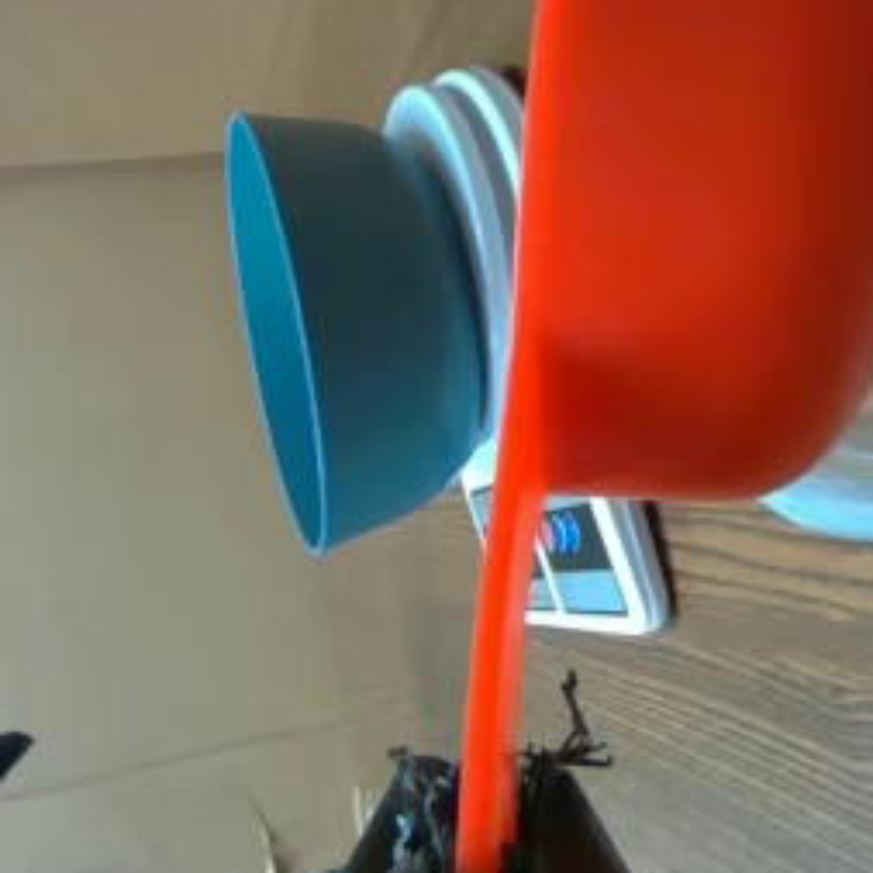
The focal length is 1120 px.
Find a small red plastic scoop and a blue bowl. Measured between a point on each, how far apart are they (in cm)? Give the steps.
Small red plastic scoop: at (726, 105), depth ≈ 8.4 cm
Blue bowl: at (353, 260), depth ≈ 35.9 cm
Offset in the image plane ≈ 7.2 cm
Depth offset = 35.9 − 8.4 = 27.5 cm
Straight-line distance = √(offset in the image plane² + depth offset²) = √(7.2² + 27.5²) = 28.4 cm
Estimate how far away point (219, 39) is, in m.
0.896
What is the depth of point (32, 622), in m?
1.093
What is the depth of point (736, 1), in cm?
8.4
